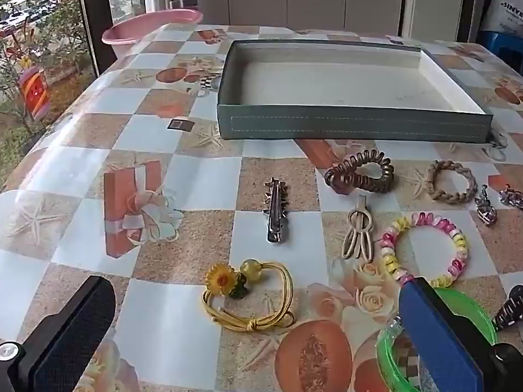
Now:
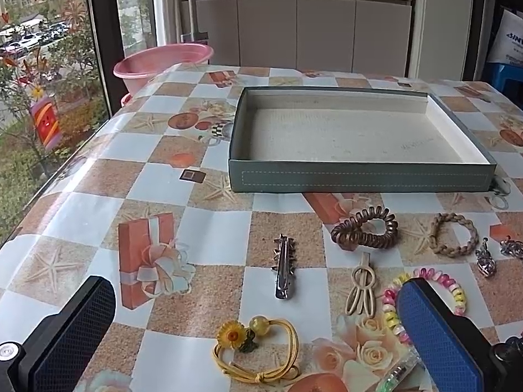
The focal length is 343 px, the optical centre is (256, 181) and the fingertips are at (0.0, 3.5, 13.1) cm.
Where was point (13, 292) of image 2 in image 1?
out of view
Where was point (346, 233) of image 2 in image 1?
[340, 176]
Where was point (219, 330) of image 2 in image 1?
[208, 274]
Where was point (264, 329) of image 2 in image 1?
[256, 273]
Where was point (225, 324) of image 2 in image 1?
[214, 267]
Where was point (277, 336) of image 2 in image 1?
[269, 280]
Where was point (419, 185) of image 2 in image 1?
[414, 133]
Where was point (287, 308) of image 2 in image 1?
[280, 252]
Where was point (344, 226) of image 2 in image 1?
[338, 169]
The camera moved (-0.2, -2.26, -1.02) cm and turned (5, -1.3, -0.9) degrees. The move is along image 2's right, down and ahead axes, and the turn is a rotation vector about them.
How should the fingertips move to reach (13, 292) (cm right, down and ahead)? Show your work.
Match in image 1: out of view, so can't triangulate
Estimated depth ≈ 21.4 cm
Right of the camera ≈ -19.6 cm
Down from the camera ≈ 9.0 cm
Offset = (right, down, depth) − fingertips = (-19.6, 9.0, 21.4) − (0.0, 3.5, 13.1) = (-19.6, 5.5, 8.3) cm
Between the fingers? no
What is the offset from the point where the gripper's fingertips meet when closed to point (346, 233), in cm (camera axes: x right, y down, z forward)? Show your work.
Match in image 1: (340, 176)
Lens distortion: too large to triangulate
Estimated depth ≈ 26.5 cm
Right of the camera ≈ 7.2 cm
Down from the camera ≈ 4.2 cm
Offset = (right, down, depth) − fingertips = (7.2, 4.2, 26.5) − (0.0, 3.5, 13.1) = (7.2, 0.7, 13.4) cm
Between the fingers? no
